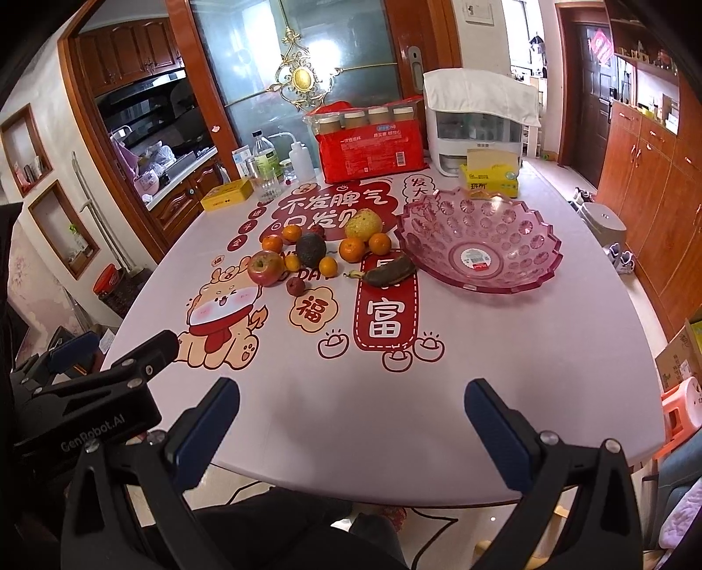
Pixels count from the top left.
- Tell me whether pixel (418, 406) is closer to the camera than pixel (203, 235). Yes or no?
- Yes
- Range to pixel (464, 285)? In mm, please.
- 312 millimetres
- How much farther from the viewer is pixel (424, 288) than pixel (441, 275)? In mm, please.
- 81 millimetres
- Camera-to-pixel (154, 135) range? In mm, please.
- 1514 millimetres
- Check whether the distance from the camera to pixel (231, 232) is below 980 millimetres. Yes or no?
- Yes
